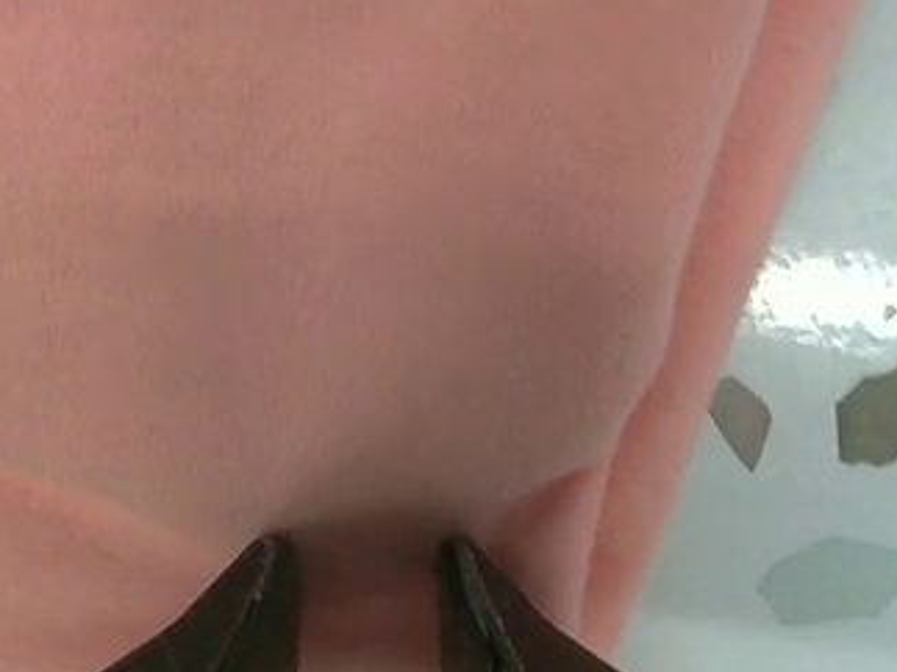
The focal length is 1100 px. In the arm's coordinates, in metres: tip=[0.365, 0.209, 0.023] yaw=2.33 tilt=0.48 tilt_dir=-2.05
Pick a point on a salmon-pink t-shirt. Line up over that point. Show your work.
Salmon-pink t-shirt: at (106, 112)
Where the gripper would land: (369, 547)
Offset right in the image: about -0.031 m
Offset up in the image: about 0.059 m
Image right, in the arm's axes = (cos(yaw), sin(yaw)) = (cos(2.33), sin(2.33)) = (-0.688, 0.725)
Image up, in the arm's axes = (-sin(yaw), cos(yaw)) = (-0.725, -0.688)
Move = offset right * image right + offset up * image up = -0.031 * (-0.688, 0.725) + 0.059 * (-0.725, -0.688) = (-0.021, -0.063) m
Goal = tip + move = (0.365, 0.209) + (-0.021, -0.063) = (0.344, 0.146) m
Length of the move = sqrt((-0.021)^2 + (-0.063)^2) = 0.066 m
Lined up already (within 0.02 m)? 0.066 >= 0.02, so no
